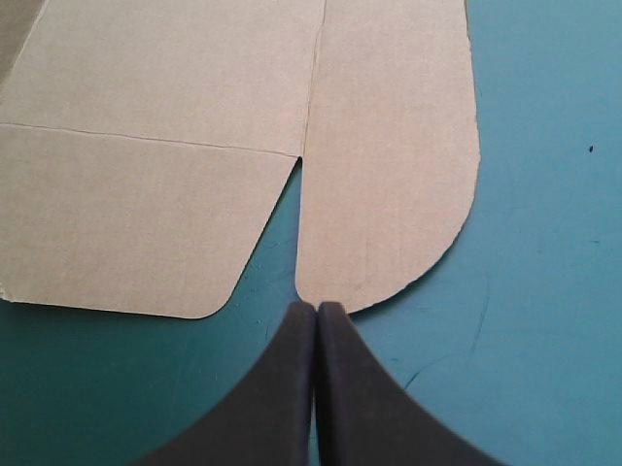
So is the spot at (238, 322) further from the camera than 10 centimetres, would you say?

Yes.

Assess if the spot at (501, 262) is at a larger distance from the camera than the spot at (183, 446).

Yes.

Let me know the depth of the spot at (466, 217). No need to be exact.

Looking through the camera, the spot at (466, 217) is about 25 centimetres away.

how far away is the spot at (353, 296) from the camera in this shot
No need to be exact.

The z-distance from the camera to the spot at (353, 296) is 23 centimetres.

